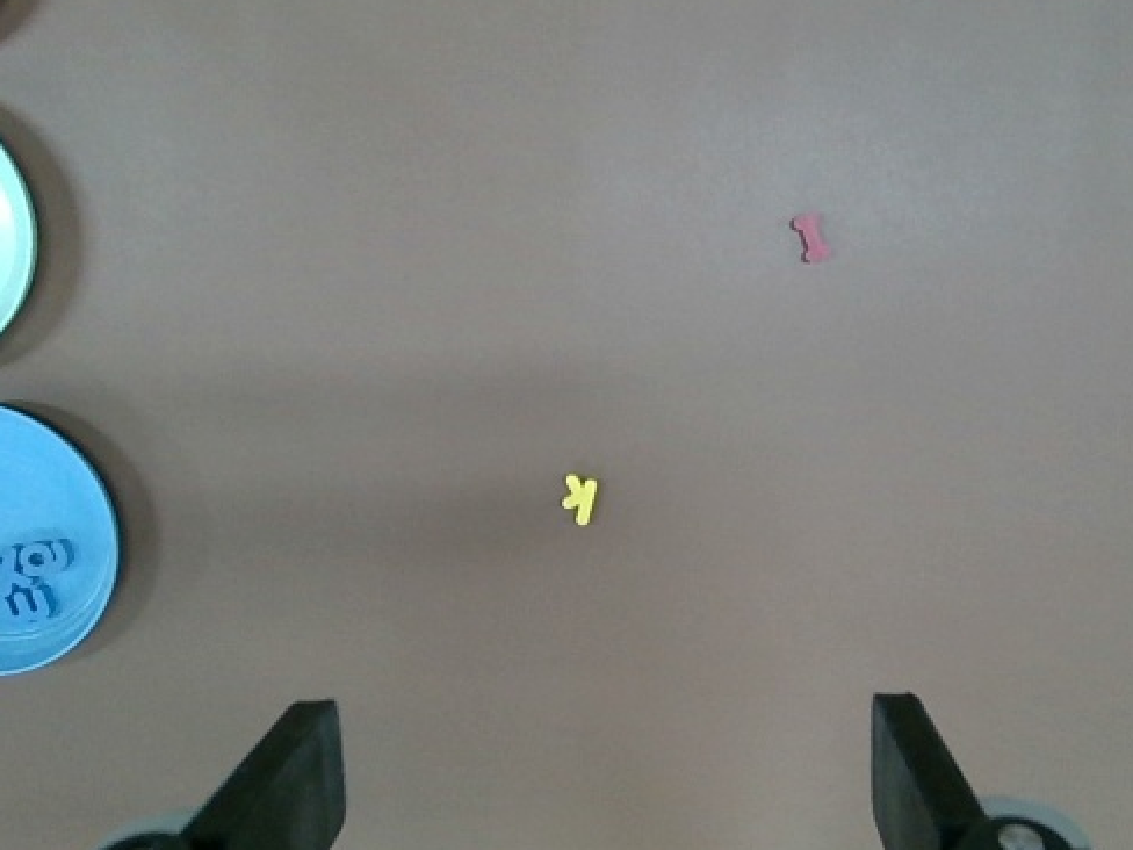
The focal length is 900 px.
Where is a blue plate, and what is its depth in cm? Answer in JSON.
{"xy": [17, 507], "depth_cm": 63.3}
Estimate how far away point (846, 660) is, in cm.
65.7
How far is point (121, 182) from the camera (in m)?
0.612
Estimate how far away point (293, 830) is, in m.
0.129
